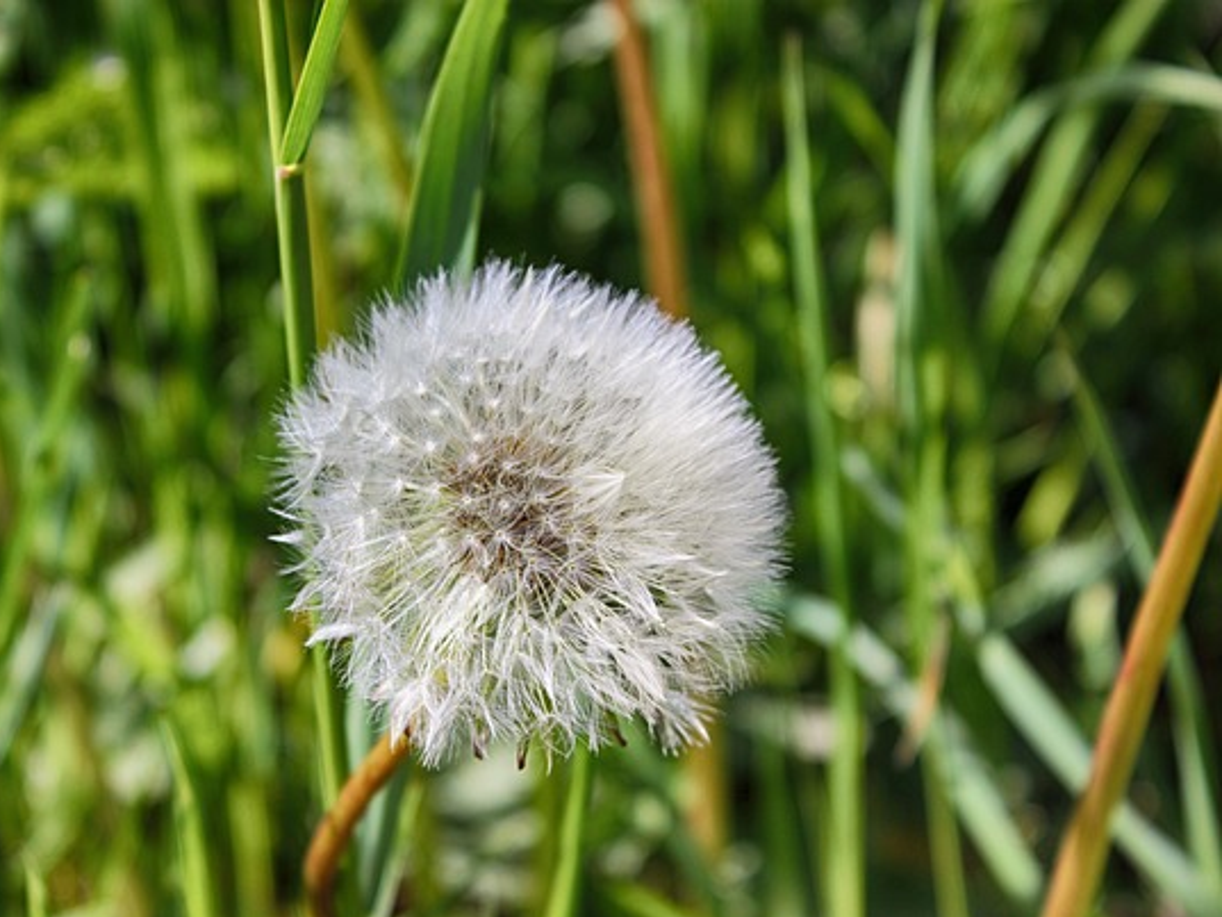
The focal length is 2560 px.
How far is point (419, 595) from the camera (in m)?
0.221
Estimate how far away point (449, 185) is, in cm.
25.5
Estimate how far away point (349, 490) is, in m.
0.224
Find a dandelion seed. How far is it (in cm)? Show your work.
Position in the image: (531, 517)
Edge pixels: (317, 362), (745, 667)
Span in the image = √((745 - 317)² + (667 - 362)²) = 526 px
Real span ≈ 4.6 cm
Distance = focal length × real span / span in the image = 2560 × 4.6 / 526 = 22.4 cm
